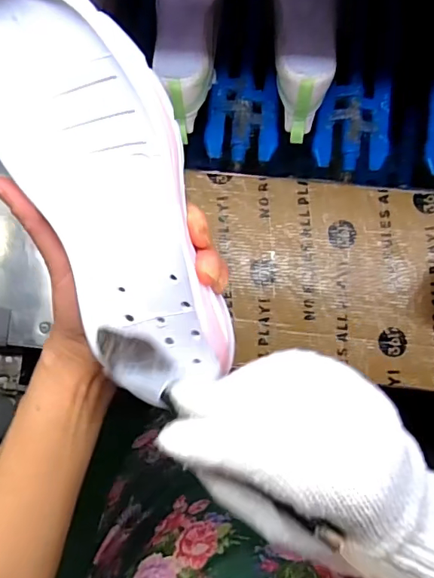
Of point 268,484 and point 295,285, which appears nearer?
point 268,484

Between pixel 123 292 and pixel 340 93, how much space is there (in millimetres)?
480

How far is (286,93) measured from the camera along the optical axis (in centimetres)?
57.1

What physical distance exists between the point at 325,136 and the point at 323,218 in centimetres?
11.9

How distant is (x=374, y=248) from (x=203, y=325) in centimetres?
39.6

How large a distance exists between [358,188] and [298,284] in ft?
0.43

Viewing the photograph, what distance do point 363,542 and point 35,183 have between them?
0.22 meters

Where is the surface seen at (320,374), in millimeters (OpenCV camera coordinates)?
(49, 40, 239)

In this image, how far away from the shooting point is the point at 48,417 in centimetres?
30.3

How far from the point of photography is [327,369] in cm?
24.5

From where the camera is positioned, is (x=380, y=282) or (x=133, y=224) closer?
(x=133, y=224)

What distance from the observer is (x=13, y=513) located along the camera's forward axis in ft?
0.94

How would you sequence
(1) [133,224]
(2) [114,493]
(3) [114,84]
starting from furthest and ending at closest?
(2) [114,493] > (1) [133,224] > (3) [114,84]

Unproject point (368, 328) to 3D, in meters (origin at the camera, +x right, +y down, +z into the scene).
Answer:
(0.179, 0.046, 0.599)

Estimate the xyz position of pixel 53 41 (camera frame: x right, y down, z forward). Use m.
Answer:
(-0.075, -0.114, 0.227)

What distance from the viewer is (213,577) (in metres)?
0.33

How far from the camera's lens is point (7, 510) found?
0.29m

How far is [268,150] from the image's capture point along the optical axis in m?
0.64

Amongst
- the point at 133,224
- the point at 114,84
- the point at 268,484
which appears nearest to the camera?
the point at 268,484

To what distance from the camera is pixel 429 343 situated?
59.9 centimetres

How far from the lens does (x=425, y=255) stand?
601mm

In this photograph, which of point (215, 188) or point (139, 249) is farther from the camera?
point (215, 188)

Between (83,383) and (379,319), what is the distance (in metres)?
0.40
